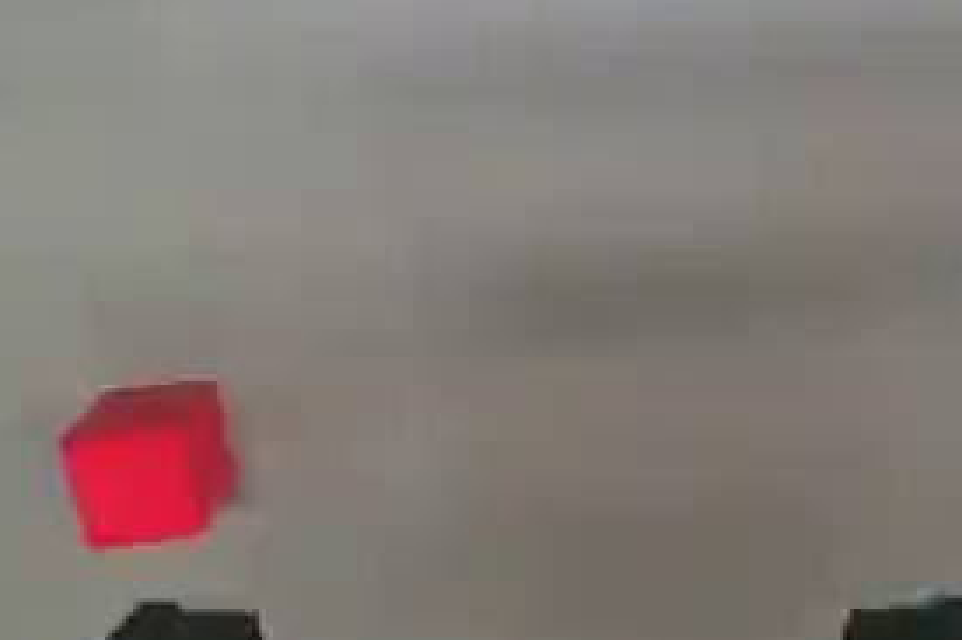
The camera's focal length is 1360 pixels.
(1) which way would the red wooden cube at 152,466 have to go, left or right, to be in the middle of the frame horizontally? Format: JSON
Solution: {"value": "right"}
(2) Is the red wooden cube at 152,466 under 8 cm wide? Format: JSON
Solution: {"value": true}
